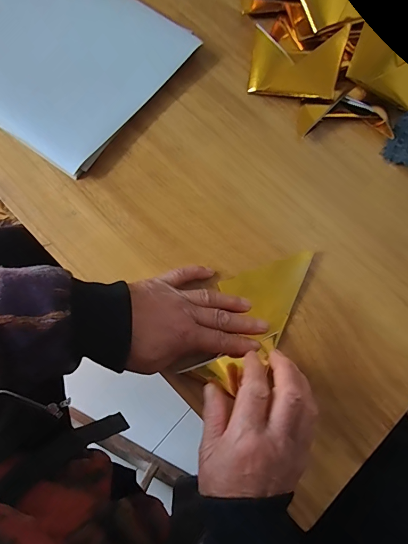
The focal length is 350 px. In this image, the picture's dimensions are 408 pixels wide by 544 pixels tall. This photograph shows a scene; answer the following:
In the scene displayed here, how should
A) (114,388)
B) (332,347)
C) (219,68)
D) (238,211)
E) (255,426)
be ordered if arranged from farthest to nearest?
(114,388) → (219,68) → (238,211) → (332,347) → (255,426)

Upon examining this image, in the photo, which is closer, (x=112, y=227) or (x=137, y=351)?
(x=137, y=351)

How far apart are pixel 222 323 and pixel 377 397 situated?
15.8 cm

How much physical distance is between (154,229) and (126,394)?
501mm

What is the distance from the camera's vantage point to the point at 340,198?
1.225ft

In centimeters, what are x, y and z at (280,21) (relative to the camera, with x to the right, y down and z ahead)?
(9.0, -29.3, 40.7)

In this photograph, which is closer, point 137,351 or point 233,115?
point 137,351

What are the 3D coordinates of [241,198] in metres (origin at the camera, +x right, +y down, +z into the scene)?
(0.039, -0.078, 0.368)

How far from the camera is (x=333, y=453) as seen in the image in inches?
12.19

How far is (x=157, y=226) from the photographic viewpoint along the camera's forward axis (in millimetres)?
358

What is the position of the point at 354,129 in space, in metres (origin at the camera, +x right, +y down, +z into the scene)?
(0.168, -0.159, 0.389)

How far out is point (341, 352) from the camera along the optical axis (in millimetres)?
331

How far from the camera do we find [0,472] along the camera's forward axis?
1.000 feet

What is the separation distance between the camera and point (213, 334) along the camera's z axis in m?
0.31

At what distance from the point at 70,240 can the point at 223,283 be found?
0.16 m

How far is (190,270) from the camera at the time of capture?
0.33m

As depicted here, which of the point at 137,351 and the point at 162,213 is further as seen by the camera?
the point at 162,213

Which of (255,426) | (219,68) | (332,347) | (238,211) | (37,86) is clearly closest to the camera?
(255,426)

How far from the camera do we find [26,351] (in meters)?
0.23

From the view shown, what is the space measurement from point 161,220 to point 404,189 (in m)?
0.26

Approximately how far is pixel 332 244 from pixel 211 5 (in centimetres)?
33.6

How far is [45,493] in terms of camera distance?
0.29m

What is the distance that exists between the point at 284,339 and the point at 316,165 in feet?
0.63
